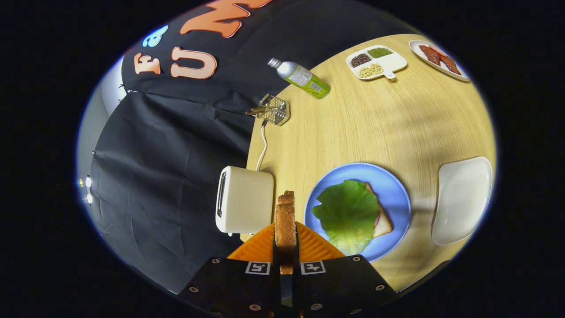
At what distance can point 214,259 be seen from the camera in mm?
62

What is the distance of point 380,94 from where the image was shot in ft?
0.746

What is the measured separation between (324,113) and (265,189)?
0.303 m

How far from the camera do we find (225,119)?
1.002 m

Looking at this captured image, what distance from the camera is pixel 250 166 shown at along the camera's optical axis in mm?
676

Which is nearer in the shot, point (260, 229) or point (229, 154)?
point (260, 229)

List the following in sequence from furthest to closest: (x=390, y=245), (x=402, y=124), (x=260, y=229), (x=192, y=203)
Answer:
(x=192, y=203) → (x=260, y=229) → (x=402, y=124) → (x=390, y=245)

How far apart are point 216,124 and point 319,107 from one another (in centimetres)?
88.0

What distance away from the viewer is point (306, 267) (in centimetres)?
6.1

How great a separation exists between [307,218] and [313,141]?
0.713ft

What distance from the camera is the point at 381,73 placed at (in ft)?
0.676

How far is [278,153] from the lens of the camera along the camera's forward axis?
0.498 meters

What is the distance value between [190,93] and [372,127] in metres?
1.149

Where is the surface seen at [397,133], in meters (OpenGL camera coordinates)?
(0.196, 0.064, -0.194)

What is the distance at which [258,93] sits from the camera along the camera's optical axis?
2.774 ft

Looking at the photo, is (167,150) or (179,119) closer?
(167,150)

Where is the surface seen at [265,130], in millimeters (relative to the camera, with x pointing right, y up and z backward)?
(-96, 185, -650)

